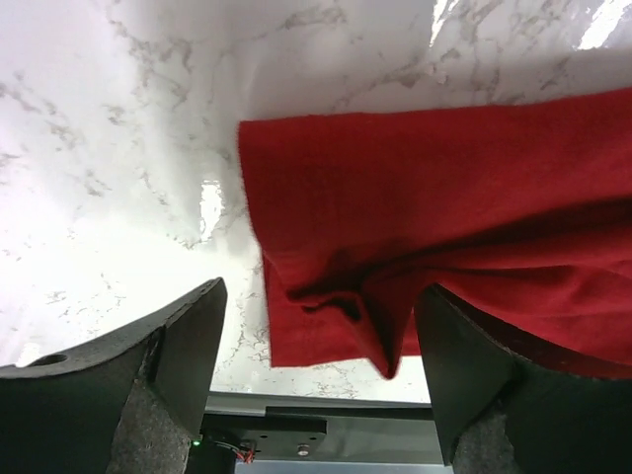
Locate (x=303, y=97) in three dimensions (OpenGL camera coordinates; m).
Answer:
(-0.005, 0.042, -0.114)

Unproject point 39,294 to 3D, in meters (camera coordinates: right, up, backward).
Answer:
(-0.133, -0.026, -0.180)

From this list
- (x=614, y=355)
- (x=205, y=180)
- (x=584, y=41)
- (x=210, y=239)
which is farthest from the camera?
(x=614, y=355)

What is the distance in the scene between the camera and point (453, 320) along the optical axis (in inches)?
4.05

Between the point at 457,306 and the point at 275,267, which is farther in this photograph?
the point at 275,267

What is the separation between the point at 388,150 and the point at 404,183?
13 mm

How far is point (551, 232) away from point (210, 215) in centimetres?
12.9

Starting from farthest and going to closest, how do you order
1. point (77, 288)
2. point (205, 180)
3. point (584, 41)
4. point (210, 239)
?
point (77, 288), point (210, 239), point (205, 180), point (584, 41)

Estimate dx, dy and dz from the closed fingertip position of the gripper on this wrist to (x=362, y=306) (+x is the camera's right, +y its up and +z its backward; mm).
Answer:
(19, -10, -15)

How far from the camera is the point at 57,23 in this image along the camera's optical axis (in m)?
0.097

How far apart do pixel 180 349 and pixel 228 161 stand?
0.203 feet

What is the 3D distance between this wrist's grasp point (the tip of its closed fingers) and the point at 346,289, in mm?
18

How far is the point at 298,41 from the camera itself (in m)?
0.102

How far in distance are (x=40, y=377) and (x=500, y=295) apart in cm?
15.6

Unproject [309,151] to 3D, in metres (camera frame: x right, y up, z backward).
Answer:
(-0.004, 0.027, -0.118)

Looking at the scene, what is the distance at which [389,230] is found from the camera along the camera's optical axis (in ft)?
0.458

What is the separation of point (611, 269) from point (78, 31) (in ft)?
0.660

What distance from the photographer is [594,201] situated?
0.135 meters

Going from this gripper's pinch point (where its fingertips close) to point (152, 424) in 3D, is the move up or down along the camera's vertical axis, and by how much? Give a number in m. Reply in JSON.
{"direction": "down", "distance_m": 0.023}

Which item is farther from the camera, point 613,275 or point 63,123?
point 613,275

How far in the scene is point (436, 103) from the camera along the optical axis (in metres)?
0.116

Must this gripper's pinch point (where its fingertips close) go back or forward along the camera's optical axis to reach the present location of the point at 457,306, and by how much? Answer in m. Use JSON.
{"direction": "back", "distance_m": 0.040}

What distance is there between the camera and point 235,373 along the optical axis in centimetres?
24.7

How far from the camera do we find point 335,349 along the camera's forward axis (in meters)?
0.209

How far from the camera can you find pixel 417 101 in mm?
116
